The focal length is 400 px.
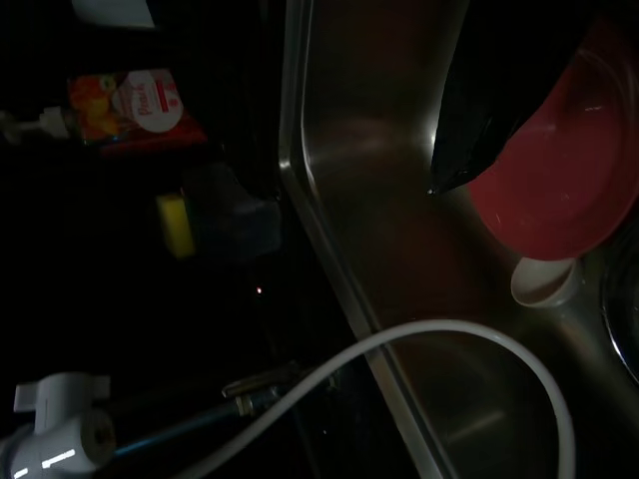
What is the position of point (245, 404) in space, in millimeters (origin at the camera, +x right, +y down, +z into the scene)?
(-73, 157, 389)

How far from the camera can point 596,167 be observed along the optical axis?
32.6 cm

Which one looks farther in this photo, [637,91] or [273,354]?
[273,354]

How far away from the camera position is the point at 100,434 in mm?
236

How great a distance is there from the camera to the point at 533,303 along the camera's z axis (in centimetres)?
39.1

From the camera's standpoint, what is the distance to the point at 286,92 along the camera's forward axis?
1.457ft

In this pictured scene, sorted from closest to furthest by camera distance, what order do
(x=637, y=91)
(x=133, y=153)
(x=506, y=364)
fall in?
(x=637, y=91) → (x=506, y=364) → (x=133, y=153)

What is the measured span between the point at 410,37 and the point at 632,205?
0.874ft

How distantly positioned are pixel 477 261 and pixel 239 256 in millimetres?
295

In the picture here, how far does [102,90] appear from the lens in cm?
45.1

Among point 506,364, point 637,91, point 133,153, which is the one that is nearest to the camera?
point 637,91

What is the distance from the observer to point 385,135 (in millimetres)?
486

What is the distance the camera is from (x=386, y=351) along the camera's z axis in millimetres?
384

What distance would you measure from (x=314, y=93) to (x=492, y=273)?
0.924ft

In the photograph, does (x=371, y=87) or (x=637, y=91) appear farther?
(x=371, y=87)

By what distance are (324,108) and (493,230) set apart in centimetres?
23.0

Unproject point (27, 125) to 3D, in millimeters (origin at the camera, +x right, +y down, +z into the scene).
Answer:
(-337, -140, 452)

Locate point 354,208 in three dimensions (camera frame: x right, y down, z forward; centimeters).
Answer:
(4.3, -4.6, 47.1)

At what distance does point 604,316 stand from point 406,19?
1.070 ft

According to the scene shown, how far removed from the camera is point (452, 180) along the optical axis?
0.10 meters

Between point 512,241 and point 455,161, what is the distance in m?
0.36

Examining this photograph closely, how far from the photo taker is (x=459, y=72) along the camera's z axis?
78mm

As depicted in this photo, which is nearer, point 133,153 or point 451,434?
point 451,434
